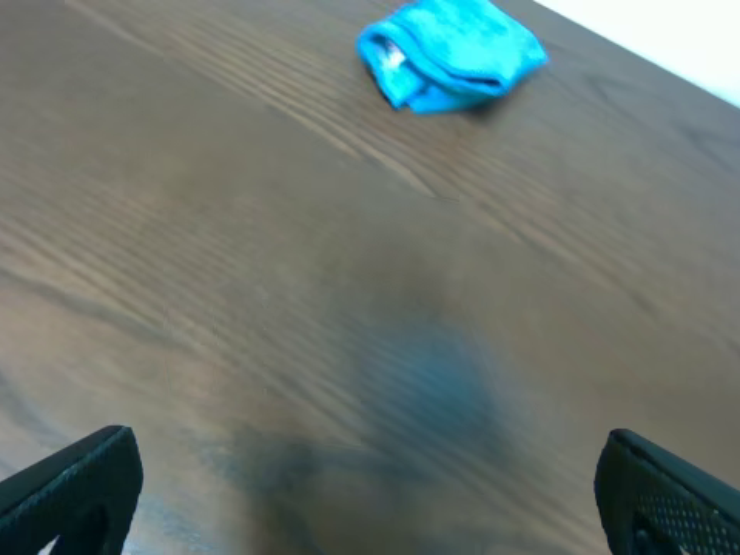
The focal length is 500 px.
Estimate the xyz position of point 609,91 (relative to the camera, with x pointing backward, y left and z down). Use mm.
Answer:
(-501, -240, -186)

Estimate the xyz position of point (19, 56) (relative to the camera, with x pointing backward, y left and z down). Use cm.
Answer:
(-33.0, 23.5, -14.9)

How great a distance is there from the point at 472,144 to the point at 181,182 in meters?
0.23

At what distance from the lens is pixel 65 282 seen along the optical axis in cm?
26.2

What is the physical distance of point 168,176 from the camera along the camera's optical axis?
31.3 centimetres

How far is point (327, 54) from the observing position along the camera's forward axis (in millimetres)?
414

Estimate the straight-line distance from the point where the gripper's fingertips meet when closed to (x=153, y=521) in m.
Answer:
0.17

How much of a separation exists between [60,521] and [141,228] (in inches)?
9.55

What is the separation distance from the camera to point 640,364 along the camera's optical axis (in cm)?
33.4

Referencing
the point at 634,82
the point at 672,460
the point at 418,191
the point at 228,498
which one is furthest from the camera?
the point at 634,82

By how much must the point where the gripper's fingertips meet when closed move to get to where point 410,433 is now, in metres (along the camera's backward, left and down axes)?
(-0.175, -0.024, 0.050)

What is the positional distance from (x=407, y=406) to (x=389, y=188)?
0.16 meters

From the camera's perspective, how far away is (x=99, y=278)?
268 millimetres

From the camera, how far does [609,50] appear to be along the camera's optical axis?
545 millimetres

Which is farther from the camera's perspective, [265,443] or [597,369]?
[597,369]

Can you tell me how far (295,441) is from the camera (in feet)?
0.83

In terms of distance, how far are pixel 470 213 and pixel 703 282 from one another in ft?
0.65

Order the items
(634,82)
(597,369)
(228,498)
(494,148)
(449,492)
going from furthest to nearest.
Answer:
1. (634,82)
2. (494,148)
3. (597,369)
4. (449,492)
5. (228,498)

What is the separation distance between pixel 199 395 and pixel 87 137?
184 millimetres

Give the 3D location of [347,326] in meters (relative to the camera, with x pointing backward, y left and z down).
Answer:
(-0.293, 0.013, 0.028)

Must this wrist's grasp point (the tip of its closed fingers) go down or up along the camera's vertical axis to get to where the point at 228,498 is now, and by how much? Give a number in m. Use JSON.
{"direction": "down", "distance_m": 0.069}

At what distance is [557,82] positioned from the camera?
48.4 cm

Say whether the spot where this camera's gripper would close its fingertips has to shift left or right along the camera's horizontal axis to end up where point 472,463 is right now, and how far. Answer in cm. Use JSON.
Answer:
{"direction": "right", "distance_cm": 5.7}

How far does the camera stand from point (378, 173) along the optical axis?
0.36 meters

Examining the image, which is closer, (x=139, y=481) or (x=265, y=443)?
(x=139, y=481)

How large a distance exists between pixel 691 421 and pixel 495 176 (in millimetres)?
215

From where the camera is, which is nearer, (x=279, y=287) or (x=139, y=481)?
(x=139, y=481)
